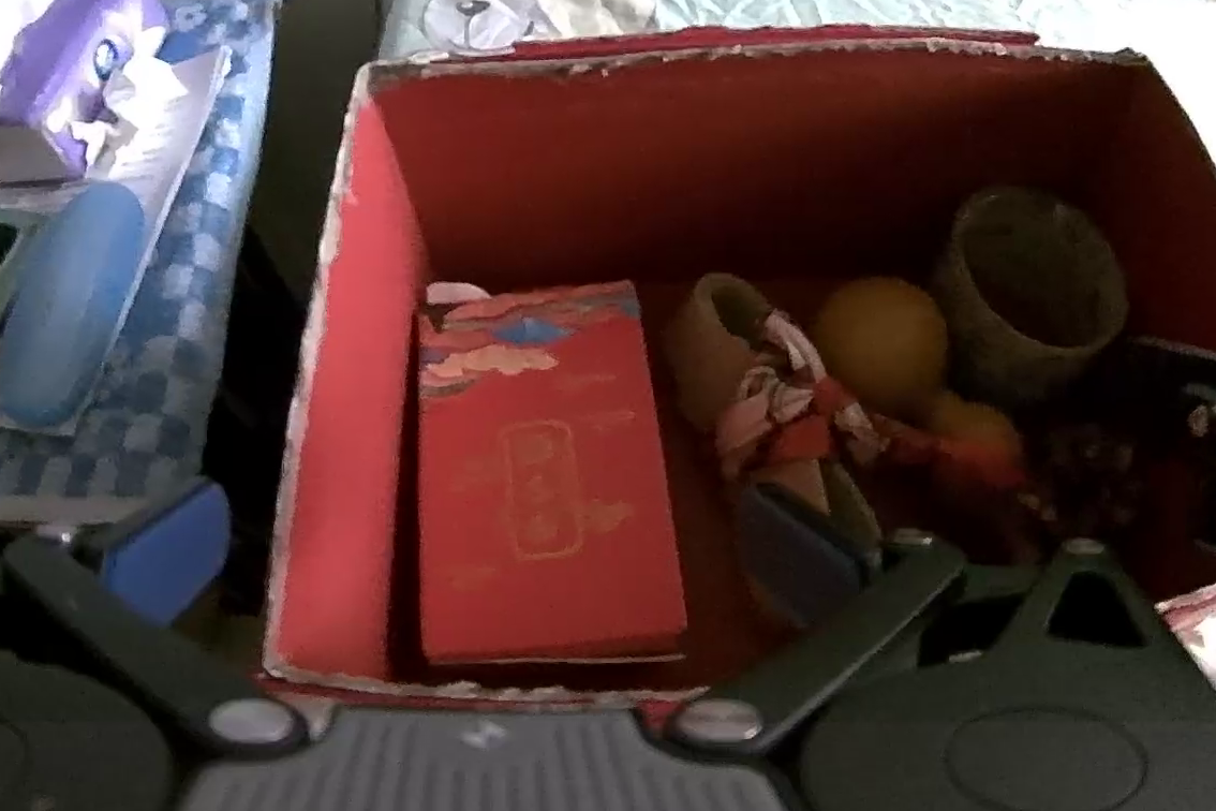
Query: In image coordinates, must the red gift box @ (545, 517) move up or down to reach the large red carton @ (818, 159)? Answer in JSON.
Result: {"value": "up"}
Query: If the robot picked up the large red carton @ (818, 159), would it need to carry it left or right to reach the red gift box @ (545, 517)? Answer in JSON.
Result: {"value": "left"}
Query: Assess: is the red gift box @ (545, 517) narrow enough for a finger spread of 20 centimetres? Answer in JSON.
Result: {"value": true}
